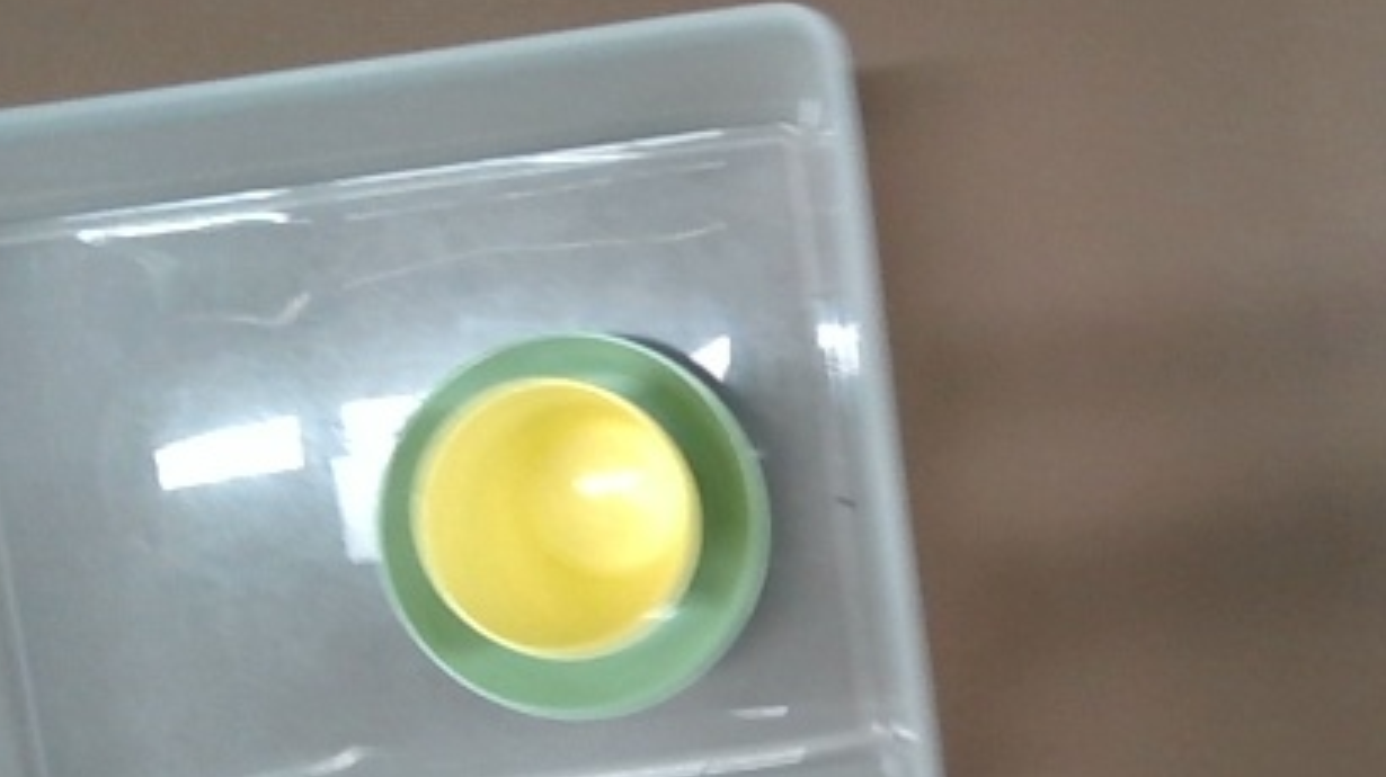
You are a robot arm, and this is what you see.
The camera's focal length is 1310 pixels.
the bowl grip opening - 11.6 cm
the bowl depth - 39.6 cm
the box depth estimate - 36.1 cm
